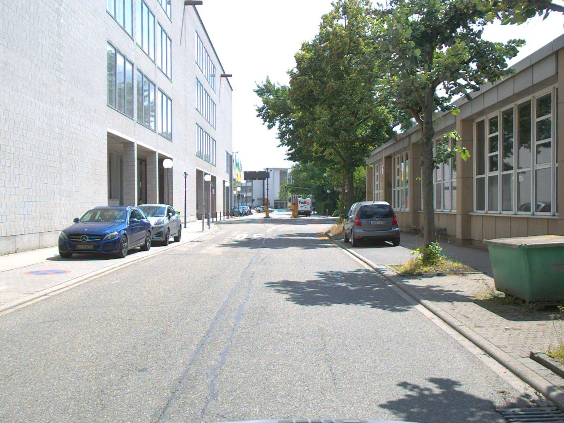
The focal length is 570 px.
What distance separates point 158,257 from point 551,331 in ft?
42.6

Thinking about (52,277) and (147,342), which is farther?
(52,277)

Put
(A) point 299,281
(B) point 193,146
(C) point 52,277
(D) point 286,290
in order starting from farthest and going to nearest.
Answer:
(B) point 193,146 > (C) point 52,277 > (A) point 299,281 > (D) point 286,290

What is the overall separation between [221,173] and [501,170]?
57.4 metres

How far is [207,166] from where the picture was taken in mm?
62221

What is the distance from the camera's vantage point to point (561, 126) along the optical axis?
12647mm

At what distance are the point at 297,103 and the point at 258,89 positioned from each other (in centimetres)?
3146

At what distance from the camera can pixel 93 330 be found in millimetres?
7178

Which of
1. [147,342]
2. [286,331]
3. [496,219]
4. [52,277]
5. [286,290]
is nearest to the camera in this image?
[147,342]

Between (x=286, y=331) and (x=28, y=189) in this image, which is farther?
(x=28, y=189)

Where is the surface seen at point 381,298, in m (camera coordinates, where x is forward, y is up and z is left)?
(9.51, -1.38, -1.66)

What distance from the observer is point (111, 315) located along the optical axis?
322 inches

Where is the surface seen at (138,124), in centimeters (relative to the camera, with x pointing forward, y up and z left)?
(3256, 472, 818)

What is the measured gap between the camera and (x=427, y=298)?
9285 millimetres

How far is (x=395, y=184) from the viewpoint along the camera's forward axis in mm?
33996

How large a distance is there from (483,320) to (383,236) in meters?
13.2

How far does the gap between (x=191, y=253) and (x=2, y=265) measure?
5798mm

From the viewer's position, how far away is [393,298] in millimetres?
9465

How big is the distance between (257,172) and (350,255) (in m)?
54.0

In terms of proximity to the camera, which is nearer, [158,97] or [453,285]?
[453,285]

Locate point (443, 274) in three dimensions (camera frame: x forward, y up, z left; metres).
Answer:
(11.89, -1.27, -3.39)

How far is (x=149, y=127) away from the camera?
35.5m

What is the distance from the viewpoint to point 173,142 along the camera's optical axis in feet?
141
